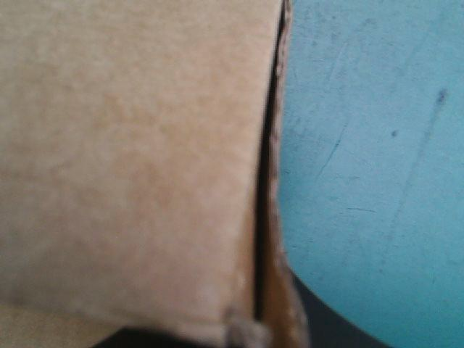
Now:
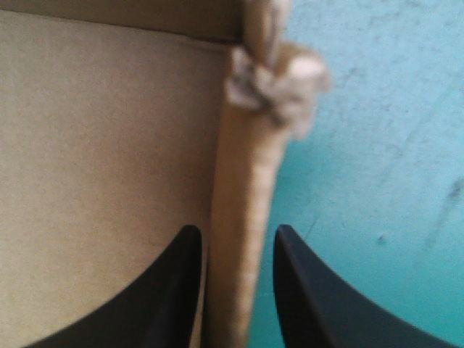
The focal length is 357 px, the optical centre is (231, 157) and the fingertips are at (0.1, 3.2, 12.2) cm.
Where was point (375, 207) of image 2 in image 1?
[388, 110]
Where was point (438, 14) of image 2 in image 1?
out of view
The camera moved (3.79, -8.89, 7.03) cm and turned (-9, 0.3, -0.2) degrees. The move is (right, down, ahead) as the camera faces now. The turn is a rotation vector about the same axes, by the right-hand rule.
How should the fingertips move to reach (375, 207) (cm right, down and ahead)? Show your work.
In image 1: (388, 110)
Lens distortion: small
With the camera's turn undone = (388, 110) rotated by (9, -0.3, 0.2) degrees = (391, 52)
Parallax in y = 52 - 207 = -155 px
Pixels from centre = 52 - 157 = -105 px
Depth = (focal length × move down - pixels from centre × move ahead) / parallax = (357 × (-8.89) - (-105) × 7.03) / (-155) = (-3173.73 - (-738.15)) / (-155) = -2435.58 / (-155) = 15.7 cm
Right of the camera = (x - centre x) × depth / focal length = (375 - 231) × 15.7 / 357 = 6.3 cm
Down from the camera = (y - centre y) × depth / focal length = (207 - 157) × 15.7 / 357 = 2.2 cm
Offset = (right, down, depth) - fingertips = (6.3, 2.2, 15.7) - (0.1, 3.2, 12.2) = (6.2, -1.0, 3.5) cm
Between the fingers? no
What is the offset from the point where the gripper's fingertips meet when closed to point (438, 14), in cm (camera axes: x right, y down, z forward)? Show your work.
In image 1: out of view, so can't triangulate
Depth by eye ≈ 13.6 cm
Right of the camera = (x - centre x) × depth / focal length = (438 - 231) × 13.6 / 357 = 7.9 cm
Down from the camera = (y - centre y) × depth / focal length = (14 - 157) × 13.6 / 357 = -5.4 cm
Offset = (right, down, depth) - fingertips = (7.9, -5.4, 13.6) - (0.1, 3.2, 12.2) = (7.8, -8.6, 1.4) cm
Between the fingers? no
